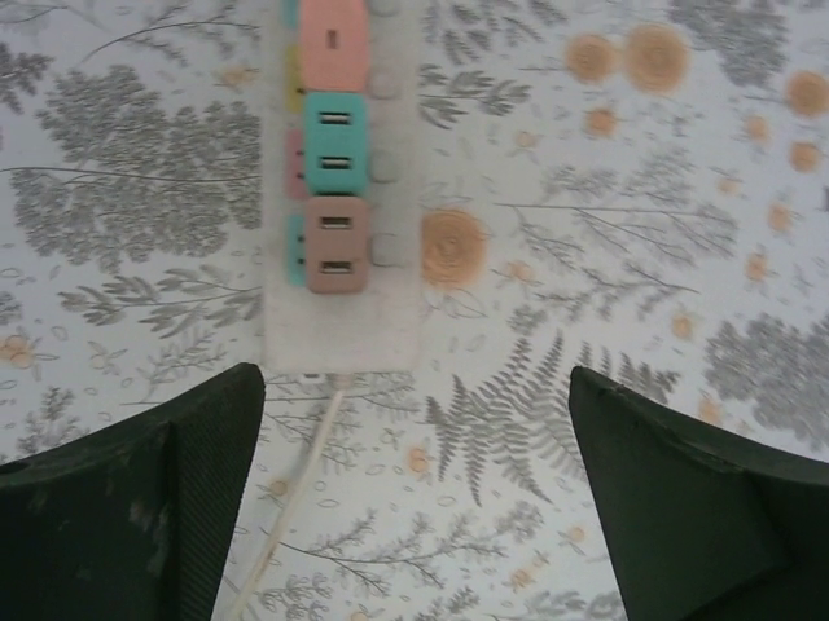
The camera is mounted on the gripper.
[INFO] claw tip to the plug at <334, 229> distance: 0.084 m
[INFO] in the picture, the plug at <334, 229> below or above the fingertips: above
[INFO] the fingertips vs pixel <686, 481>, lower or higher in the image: higher
